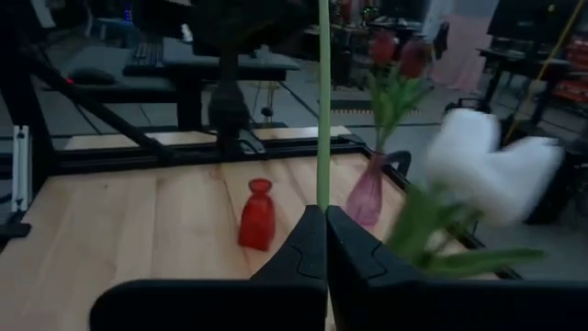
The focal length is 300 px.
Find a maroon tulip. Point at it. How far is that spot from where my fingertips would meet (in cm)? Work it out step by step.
Where the fingertips would meet: at (325, 218), depth ≈ 10.9 cm
Maroon tulip: at (413, 55), depth ≈ 38.1 cm
Ahead = object depth - fingertip depth = 38.1 - 10.9 = 27.2 cm
Right of the fingertips ≈ 13.9 cm
Down from the fingertips ≈ -16.1 cm
Total distance = √(ahead² + right² + down²) = √(27.2² + 13.9² + (-16.1)²) = 34.5 cm
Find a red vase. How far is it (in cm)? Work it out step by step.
Location: (258, 217)
Edge pixels: (254, 247), (265, 179)
Size in the image = √((265 - 254)² + (247 - 179)²) = 69 px
Physical size ≈ 11.2 cm
Depth = focal length · physical size / size in the image = 300 · 11.2 / 69 = 48.7 cm
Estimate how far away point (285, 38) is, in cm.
24.5
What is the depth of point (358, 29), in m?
4.64
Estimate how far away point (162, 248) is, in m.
0.46
